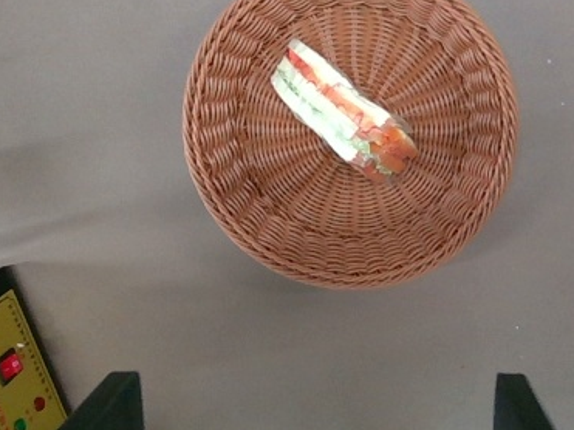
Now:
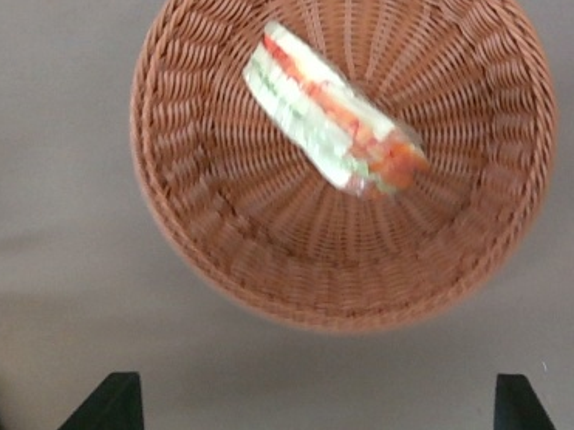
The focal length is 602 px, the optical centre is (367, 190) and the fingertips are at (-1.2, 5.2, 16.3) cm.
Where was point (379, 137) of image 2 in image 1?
[378, 124]
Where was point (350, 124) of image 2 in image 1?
[356, 115]
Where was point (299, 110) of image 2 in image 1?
[316, 106]
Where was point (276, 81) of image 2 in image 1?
[298, 84]
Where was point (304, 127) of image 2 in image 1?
[320, 118]
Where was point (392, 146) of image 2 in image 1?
[388, 130]
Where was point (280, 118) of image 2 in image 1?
[301, 112]
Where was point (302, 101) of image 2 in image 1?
[318, 99]
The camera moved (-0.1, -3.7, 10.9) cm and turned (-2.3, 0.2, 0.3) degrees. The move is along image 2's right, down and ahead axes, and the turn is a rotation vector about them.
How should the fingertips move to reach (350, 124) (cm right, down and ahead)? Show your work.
In image 1: (356, 115)
Lens distortion: small
With the camera's turn undone = (356, 115) rotated by (2.3, -0.2, -0.3) degrees = (353, 90)
Disparity in y = 90 − 124 = -34 px
Pixels from centre = 90 − 190 = -100 px
Depth = (focal length × move down − pixels from centre × move ahead) / disparity = (602 × (-3.7) − (-100) × 10.9) / (-34) = (-2227.4 − (-1090)) / (-34) = -1137.4 / (-34) = 33.5 cm
Right of the camera = (x − centre x) × depth / focal length = (350 − 367) × 33.5 / 602 = -0.9 cm
Down from the camera = (y − centre y) × depth / focal length = (124 − 190) × 33.5 / 602 = -3.7 cm
Offset = (right, down, depth) − fingertips = (-0.9, -3.7, 33.5) − (-1.2, 5.2, 16.3) = (0.3, -8.9, 17.2) cm
Between the fingers? no
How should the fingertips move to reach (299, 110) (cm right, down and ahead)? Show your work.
In image 1: (316, 106)
Lens distortion: small
With the camera's turn undone = (316, 106) rotated by (2.3, -0.2, -0.3) degrees = (313, 81)
Disparity in y = 81 − 110 = -29 px
Pixels from centre = 81 − 190 = -109 px
Depth = (focal length × move down − pixels from centre × move ahead) / disparity = (602 × (-3.7) − (-109) × 10.9) / (-29) = (-2227.4 − (-1188.1)) / (-29) = -1039.3 / (-29) = 35.8 cm
Right of the camera = (x − centre x) × depth / focal length = (299 − 367) × 35.8 / 602 = -4.0 cm
Down from the camera = (y − centre y) × depth / focal length = (110 − 190) × 35.8 / 602 = -4.8 cm
Offset = (right, down, depth) − fingertips = (-4.0, -4.8, 35.8) − (-1.2, 5.2, 16.3) = (-2.8, -10.0, 19.5) cm
Between the fingers? no
